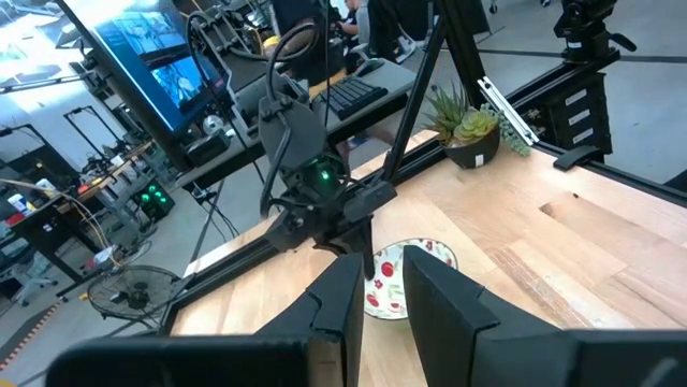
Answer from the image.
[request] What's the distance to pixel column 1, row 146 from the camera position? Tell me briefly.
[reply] 3.76 m or so.
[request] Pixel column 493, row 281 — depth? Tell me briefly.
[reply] 0.40 m, roughly.
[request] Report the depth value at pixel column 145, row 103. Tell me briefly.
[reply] 0.90 m or so.
